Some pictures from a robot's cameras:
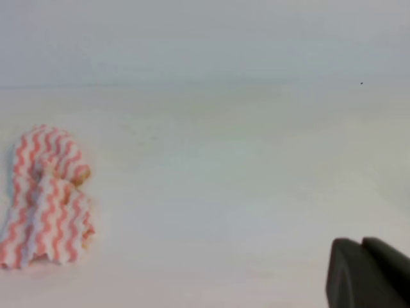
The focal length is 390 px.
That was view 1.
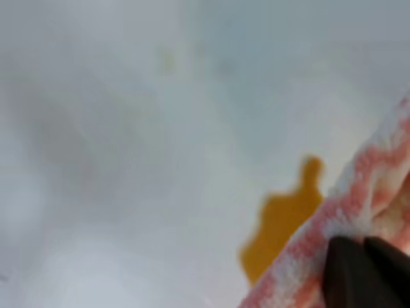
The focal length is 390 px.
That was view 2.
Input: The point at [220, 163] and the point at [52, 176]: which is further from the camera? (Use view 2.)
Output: point at [52, 176]
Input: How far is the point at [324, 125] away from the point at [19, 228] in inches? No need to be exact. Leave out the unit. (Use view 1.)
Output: 15
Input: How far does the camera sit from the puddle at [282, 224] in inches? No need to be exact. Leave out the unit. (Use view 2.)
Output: 11
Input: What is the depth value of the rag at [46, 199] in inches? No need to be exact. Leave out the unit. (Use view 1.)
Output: 15
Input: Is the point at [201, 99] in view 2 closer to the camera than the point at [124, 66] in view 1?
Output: Yes
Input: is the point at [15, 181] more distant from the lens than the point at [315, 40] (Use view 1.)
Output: No
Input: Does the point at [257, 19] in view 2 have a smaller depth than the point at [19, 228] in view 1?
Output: Yes
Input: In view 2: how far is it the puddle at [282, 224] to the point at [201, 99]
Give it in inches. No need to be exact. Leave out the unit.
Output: 4
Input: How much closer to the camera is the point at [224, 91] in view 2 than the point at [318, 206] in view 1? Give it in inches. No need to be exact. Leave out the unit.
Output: 4
